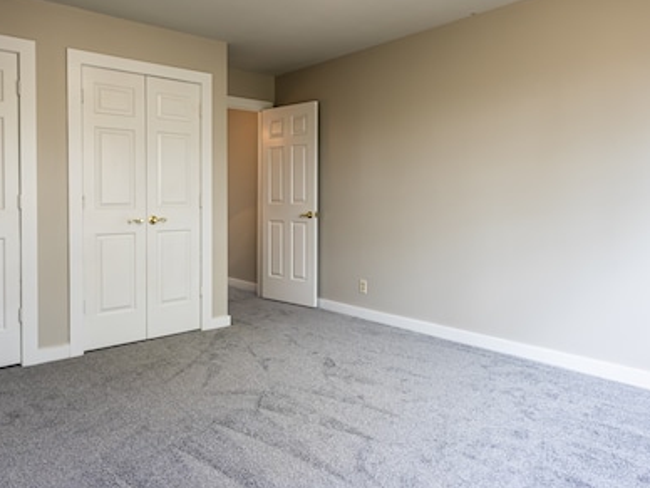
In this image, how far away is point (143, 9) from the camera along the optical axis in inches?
147

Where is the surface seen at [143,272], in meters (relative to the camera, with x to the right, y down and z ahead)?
(-1.45, 0.23, 4.13)

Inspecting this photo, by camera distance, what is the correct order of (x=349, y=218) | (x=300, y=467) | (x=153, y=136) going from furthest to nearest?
(x=349, y=218) > (x=153, y=136) > (x=300, y=467)

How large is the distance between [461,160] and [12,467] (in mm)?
3438

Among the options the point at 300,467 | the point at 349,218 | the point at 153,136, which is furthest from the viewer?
the point at 349,218

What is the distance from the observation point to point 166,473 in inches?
84.2

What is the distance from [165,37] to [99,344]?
2.45 m

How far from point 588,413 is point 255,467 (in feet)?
5.87

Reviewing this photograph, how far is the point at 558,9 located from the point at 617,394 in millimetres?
2472

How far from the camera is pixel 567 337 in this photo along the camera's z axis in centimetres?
348

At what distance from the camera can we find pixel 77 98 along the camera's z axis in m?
3.70

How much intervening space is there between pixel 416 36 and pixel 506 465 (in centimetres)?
343

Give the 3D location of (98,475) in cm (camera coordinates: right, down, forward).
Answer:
(-93, 95, 213)

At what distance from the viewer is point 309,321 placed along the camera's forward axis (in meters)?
4.81

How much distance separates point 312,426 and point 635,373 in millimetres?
2047

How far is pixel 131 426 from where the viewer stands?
2.58 m

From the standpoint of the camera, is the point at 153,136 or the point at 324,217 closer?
the point at 153,136

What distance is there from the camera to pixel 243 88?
18.5 feet

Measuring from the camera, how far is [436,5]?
370 centimetres

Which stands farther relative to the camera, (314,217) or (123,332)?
(314,217)

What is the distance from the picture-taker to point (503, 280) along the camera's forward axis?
3824mm

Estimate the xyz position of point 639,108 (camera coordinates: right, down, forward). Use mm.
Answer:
(1880, -813, 3106)

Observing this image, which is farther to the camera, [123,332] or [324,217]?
[324,217]
